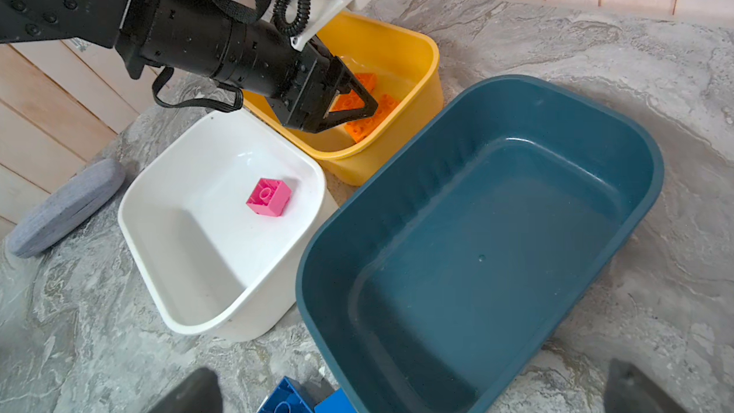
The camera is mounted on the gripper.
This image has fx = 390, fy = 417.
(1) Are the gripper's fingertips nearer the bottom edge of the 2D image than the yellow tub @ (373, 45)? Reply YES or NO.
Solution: YES.
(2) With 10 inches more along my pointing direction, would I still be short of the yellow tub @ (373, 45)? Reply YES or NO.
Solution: YES.
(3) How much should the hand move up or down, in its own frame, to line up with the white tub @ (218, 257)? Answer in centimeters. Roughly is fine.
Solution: Down 18 centimeters.
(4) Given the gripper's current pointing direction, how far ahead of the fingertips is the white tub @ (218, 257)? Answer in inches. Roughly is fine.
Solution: 10 inches.
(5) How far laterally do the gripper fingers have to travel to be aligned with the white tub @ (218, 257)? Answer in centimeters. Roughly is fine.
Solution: Left 19 centimeters.
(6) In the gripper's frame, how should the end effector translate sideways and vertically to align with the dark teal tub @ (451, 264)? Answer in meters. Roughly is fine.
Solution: Right 0.04 meters, then down 0.12 meters.
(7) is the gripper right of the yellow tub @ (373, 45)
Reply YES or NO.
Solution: YES.
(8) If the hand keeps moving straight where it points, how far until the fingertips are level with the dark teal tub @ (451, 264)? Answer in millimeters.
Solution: 185 millimeters.
